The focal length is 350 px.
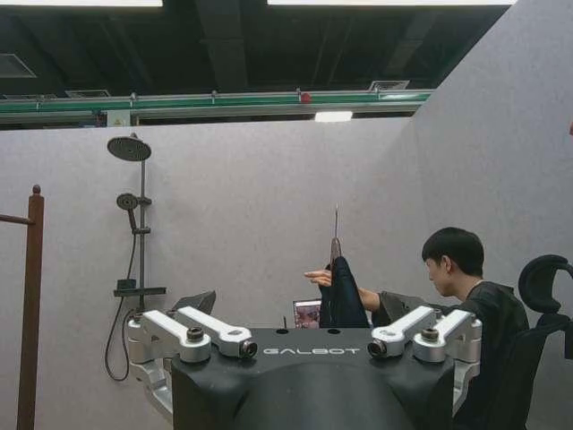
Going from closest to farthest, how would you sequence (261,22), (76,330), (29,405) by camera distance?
(29,405), (76,330), (261,22)

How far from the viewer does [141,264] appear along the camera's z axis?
2109 millimetres

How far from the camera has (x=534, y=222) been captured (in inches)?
56.84

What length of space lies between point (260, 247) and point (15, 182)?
161.7 centimetres

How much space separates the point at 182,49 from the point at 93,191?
3070 millimetres

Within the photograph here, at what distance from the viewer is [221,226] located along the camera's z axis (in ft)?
7.380

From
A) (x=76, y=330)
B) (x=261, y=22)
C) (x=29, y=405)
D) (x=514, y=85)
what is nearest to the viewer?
(x=29, y=405)

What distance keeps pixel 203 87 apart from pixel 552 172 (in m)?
4.843

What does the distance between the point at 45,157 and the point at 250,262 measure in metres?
1.504

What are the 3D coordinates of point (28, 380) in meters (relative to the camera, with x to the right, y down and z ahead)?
(-0.930, 0.598, 1.265)

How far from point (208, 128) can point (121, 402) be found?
1.762 metres

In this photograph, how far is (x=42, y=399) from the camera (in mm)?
1984

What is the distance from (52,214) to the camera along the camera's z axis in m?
2.190

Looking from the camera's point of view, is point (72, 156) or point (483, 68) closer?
point (483, 68)

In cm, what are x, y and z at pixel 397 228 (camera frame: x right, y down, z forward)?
(76.4, 8.1, 232.5)

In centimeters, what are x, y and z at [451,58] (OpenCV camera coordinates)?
(242.1, -226.7, 499.0)

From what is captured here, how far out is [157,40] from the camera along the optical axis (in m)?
4.353

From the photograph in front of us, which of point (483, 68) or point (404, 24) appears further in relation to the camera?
point (404, 24)

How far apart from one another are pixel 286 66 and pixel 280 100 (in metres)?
1.157

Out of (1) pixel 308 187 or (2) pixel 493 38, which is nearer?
(2) pixel 493 38

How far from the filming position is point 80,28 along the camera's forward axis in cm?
402.8

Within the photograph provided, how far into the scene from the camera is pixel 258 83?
17.601ft

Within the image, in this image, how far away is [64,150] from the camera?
2.278 meters
